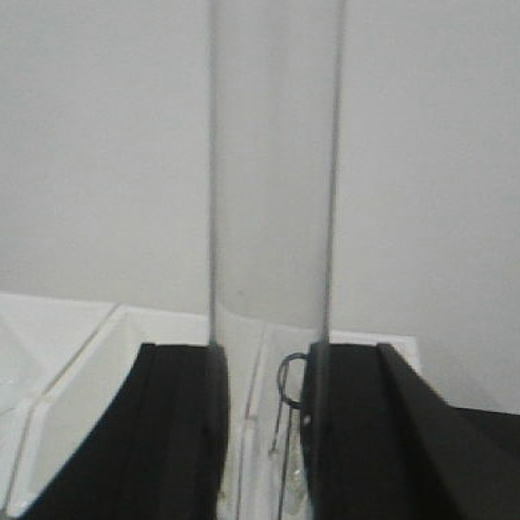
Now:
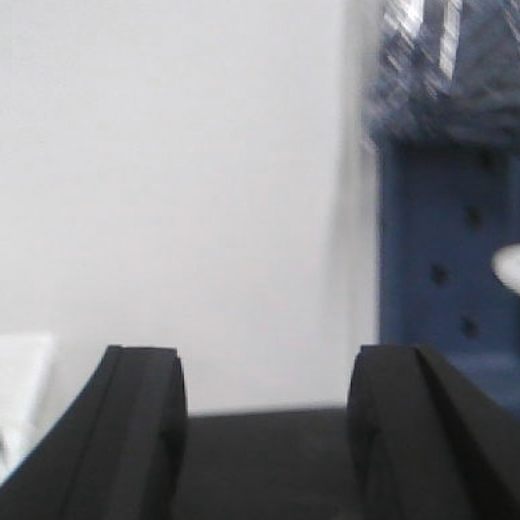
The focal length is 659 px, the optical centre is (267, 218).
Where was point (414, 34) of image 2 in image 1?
out of view
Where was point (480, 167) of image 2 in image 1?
out of view
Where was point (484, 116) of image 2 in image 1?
out of view
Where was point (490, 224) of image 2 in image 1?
out of view
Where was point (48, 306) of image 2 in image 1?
[388, 305]
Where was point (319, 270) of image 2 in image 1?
out of view
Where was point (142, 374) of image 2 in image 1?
on the gripper
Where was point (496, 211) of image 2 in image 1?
out of view
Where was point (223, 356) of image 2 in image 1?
out of view
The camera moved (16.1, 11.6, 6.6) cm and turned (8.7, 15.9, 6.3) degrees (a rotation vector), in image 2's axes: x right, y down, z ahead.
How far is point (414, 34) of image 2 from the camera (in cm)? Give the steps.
Match in image 1: out of view, so can't triangulate
Depth ≈ 57.7 cm
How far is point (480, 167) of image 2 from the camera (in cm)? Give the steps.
Match in image 1: out of view, so can't triangulate
Depth ≈ 66.4 cm
